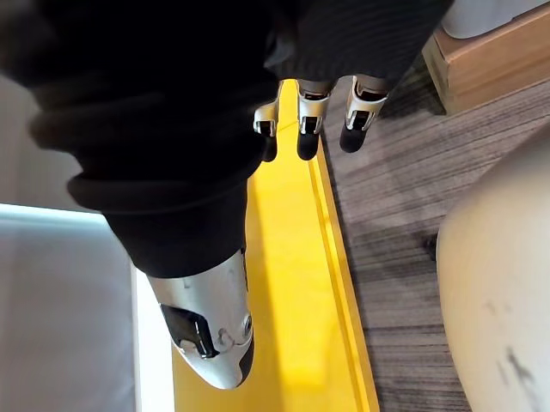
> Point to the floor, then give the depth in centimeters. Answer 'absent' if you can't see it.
column 387, row 214, 60 centimeters
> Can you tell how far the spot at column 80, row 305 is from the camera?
~78 centimeters
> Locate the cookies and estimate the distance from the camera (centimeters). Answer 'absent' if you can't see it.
absent
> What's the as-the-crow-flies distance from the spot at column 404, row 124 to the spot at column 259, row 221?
~41 centimeters
